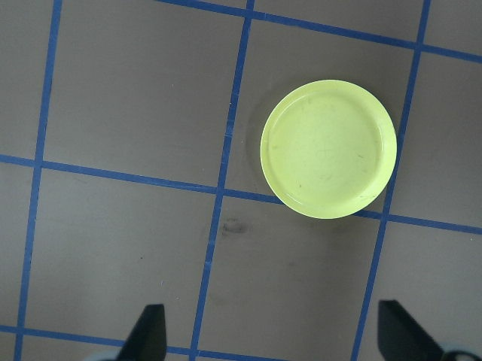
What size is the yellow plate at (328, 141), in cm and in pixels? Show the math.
Real size ≈ 18.5 cm
Edge pixels: (328, 80), (328, 218)
Apparent size = 218 - 80 = 138 px
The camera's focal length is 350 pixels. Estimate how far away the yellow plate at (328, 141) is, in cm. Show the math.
Distance = focal length × real size / apparent size = 350 × 18.5 / 138 = 46.9 cm
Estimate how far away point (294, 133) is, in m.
0.47
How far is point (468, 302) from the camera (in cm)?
51.8
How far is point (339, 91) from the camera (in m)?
0.46
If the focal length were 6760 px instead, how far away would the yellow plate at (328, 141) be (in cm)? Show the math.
Distance = focal length × real size / apparent size = 6760 × 18.5 / 138 = 906.2 cm
